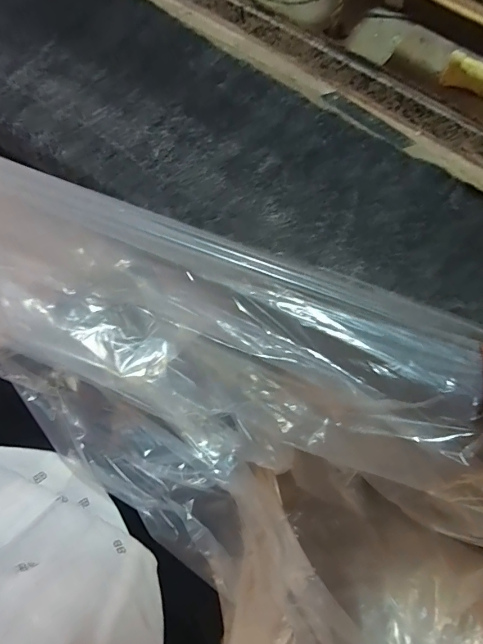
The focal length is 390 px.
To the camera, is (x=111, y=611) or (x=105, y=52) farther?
(x=105, y=52)

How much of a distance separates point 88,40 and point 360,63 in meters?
0.274

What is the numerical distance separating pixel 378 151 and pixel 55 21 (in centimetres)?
35.3

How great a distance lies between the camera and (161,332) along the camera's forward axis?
39.9 centimetres

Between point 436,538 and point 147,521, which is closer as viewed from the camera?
point 147,521

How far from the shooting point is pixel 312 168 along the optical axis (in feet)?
1.198

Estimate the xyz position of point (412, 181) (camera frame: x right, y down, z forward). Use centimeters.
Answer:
(15.8, -12.9, 35.8)

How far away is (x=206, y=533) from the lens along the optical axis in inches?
14.32

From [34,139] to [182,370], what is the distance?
0.855ft

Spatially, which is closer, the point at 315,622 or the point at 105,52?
the point at 105,52

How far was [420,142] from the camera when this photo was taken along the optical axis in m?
0.379

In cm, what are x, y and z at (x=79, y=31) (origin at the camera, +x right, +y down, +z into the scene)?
(-16.5, -29.6, 41.1)

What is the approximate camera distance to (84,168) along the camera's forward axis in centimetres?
36.6

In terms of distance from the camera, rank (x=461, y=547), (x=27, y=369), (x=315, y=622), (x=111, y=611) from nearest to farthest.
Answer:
(x=111, y=611)
(x=27, y=369)
(x=315, y=622)
(x=461, y=547)

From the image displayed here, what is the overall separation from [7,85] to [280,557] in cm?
59.7

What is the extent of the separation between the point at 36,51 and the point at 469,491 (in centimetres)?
57.5

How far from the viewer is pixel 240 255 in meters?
0.314

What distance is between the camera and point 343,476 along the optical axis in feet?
1.925

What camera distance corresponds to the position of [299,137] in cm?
37.4

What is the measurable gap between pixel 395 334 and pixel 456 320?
5.8 centimetres

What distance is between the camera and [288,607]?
502 mm

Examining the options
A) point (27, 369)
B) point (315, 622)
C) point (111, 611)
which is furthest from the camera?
point (315, 622)

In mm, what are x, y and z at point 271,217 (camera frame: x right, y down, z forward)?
(27, -94, 351)
